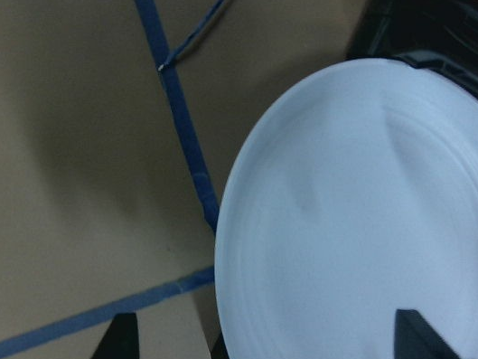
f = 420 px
The lateral shift required before the jaws line up with the plate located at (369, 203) is 7 cm right.
Ignoring sideways offset, the plate is ahead of the fingertips along the gripper's axis by 8 cm.
In my own camera frame, to point at the plate I have to go up.
